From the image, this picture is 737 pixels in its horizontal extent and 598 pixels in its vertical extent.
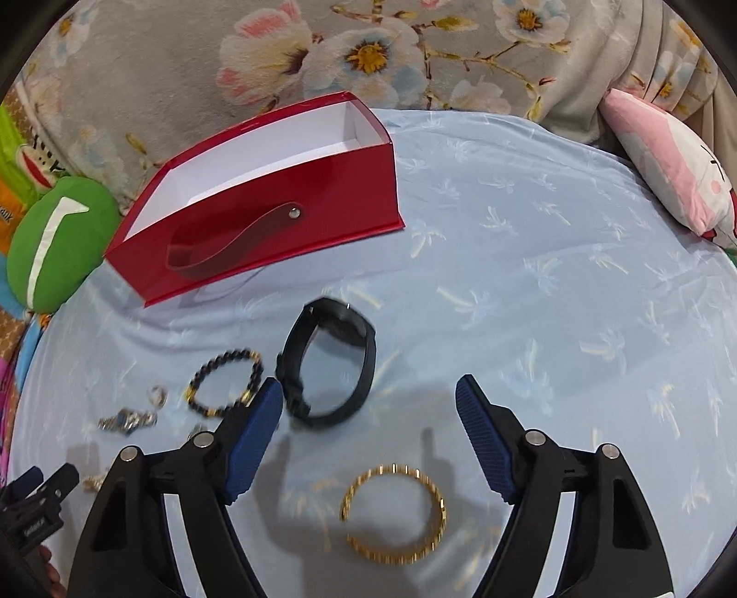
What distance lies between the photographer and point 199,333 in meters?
0.232

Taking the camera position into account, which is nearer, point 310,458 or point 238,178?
point 310,458

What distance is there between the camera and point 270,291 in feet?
0.827

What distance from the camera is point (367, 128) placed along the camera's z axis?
0.985 ft

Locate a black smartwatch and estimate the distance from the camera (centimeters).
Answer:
[368, 363], 16.7 centimeters

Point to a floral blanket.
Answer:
(368, 55)

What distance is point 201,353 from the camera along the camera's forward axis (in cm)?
21.5

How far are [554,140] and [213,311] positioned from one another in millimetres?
568

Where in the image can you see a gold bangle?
[438,501]

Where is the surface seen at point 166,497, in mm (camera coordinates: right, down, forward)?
(-150, 139, 134)

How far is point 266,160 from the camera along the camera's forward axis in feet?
1.327

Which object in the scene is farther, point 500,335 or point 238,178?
point 238,178

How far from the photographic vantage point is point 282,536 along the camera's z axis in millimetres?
122

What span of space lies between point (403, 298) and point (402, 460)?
123mm

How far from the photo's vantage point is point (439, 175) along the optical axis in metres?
0.351

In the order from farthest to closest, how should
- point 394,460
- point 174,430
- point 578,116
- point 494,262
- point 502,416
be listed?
point 578,116, point 494,262, point 174,430, point 394,460, point 502,416

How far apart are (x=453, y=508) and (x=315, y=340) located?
0.150 metres

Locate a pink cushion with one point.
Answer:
(672, 161)

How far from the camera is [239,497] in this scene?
0.138 metres

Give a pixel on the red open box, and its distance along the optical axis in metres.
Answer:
(258, 215), 0.233 metres

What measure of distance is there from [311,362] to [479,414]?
13.6cm

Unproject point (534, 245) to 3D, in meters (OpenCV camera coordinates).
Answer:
(0.164, -0.063, 0.247)
